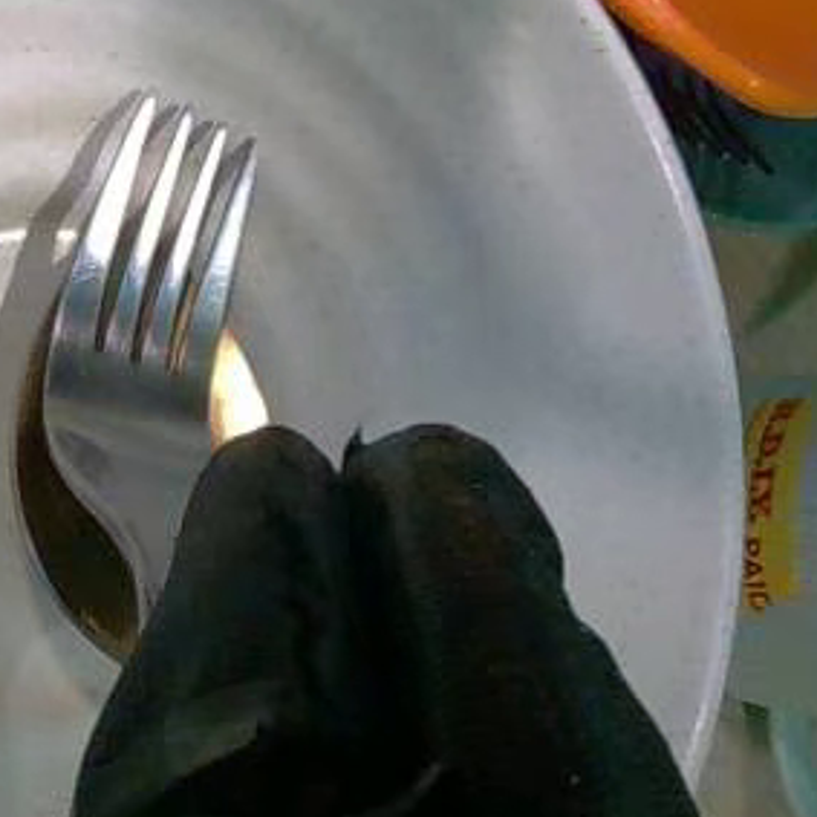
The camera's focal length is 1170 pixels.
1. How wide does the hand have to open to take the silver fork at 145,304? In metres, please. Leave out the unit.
0.022
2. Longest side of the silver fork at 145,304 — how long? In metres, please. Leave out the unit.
0.058
